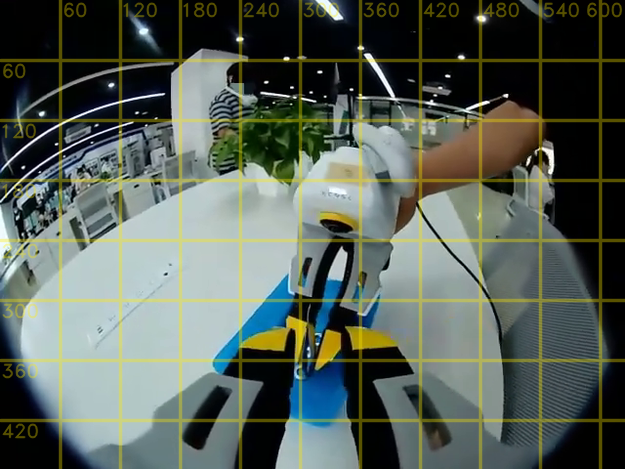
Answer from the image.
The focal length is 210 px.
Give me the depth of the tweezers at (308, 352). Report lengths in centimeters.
17 centimetres.
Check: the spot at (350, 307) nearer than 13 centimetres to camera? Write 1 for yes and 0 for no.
0
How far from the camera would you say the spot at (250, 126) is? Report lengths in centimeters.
56 centimetres.
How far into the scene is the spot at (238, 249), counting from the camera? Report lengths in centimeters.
42 centimetres.
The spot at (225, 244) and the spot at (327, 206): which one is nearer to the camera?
The spot at (327, 206).
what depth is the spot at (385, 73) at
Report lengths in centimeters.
371 centimetres.
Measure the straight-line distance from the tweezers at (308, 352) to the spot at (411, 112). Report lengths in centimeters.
636 centimetres.
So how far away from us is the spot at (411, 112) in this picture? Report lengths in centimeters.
466 centimetres.
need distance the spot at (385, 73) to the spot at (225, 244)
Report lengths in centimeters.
551 centimetres.
